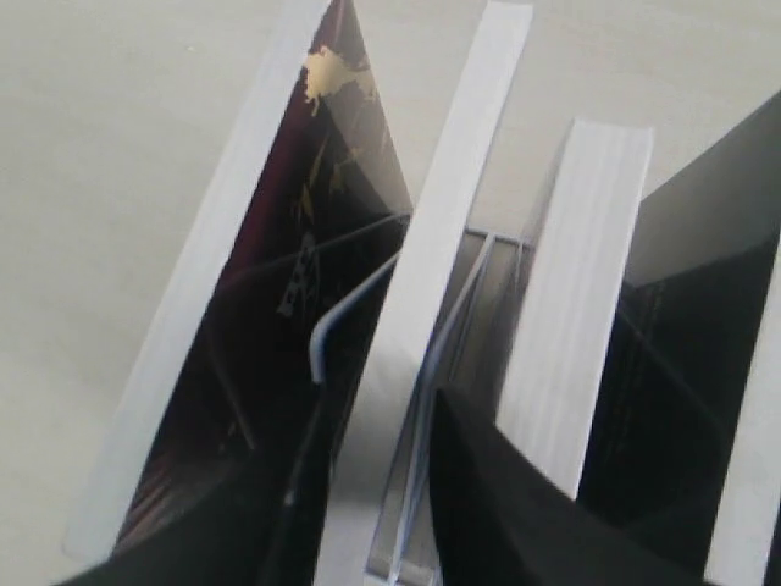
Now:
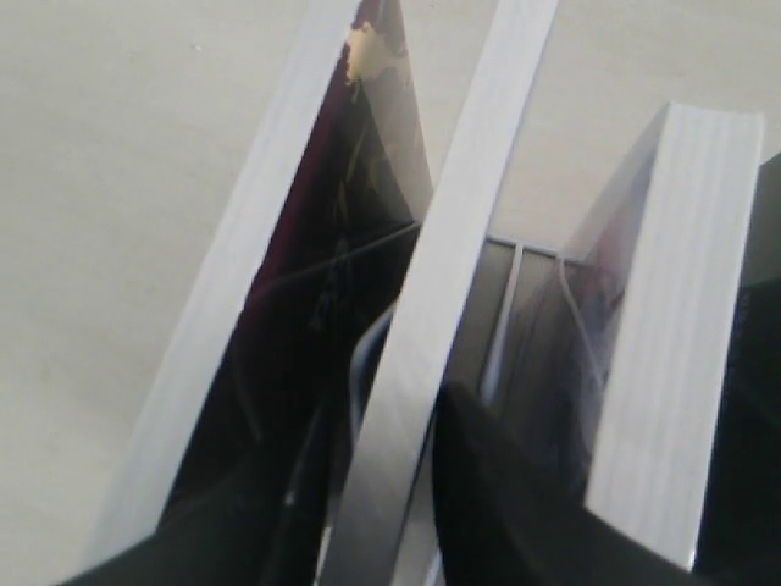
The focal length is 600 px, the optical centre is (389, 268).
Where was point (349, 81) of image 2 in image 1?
[308, 98]
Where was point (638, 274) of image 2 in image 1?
[541, 267]
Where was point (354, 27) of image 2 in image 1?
[311, 52]
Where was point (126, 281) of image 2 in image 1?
[123, 270]
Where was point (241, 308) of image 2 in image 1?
[210, 296]
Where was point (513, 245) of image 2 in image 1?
[484, 235]
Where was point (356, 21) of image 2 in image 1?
[313, 47]
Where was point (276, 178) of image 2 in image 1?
[242, 185]
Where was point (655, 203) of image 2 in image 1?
[558, 207]
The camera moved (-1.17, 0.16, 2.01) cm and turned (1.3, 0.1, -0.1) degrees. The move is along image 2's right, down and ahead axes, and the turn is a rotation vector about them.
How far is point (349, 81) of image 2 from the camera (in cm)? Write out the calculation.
In image 1: (308, 98)
Lens distortion: small
With the camera's turn undone = (308, 98) rotated by (-1.3, -0.1, 0.1) degrees = (308, 112)
Disparity in x = 308 - 349 = -41 px
Pixels from centre = 308 - 389 = -81 px
Depth = (focal length * move right - pixels from centre * move ahead) / disparity = (600 * (-1.17) - (-81) * 2.01) / (-41) = (-702 - (-162.81)) / (-41) = -539.19 / (-41) = 13.2 cm
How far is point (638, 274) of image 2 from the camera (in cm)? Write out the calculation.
In image 1: (541, 267)
Lens distortion: small
With the camera's turn undone = (541, 267) rotated by (-1.3, -0.1, 0.1) degrees = (540, 281)
Disparity in x = 540 - 638 = -98 px
Pixels from centre = 540 - 389 = 151 px
Depth = (focal length * move right - pixels from centre * move ahead) / disparity = (600 * (-1.17) - 151 * 2.01) / (-98) = (-702 - 303.51) / (-98) = -1005.51 / (-98) = 10.3 cm
